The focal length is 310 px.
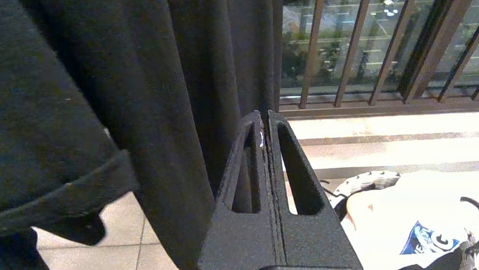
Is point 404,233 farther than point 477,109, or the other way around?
point 477,109

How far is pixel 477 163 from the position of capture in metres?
1.299

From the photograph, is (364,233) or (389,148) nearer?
(364,233)

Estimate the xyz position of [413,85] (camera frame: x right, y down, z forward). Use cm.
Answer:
(61.4, -17.5, 109.2)

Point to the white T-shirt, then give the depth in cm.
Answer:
(406, 225), 77.7 cm

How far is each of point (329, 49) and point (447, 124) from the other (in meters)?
0.535

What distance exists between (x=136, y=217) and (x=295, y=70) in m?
0.831

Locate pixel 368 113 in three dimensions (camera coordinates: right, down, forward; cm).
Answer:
(48.3, -7.9, 116.3)

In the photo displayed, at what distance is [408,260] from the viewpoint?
0.755m

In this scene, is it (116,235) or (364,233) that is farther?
(116,235)

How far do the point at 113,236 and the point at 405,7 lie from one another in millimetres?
1251

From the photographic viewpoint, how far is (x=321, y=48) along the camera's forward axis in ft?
3.341

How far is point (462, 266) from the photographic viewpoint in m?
0.755

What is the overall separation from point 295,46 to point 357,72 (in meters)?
0.275

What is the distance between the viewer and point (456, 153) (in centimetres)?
125.7

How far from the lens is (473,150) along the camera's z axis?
4.097 feet

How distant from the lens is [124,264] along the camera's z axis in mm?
1105

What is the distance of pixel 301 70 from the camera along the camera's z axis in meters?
1.075

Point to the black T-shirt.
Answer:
[74,77]
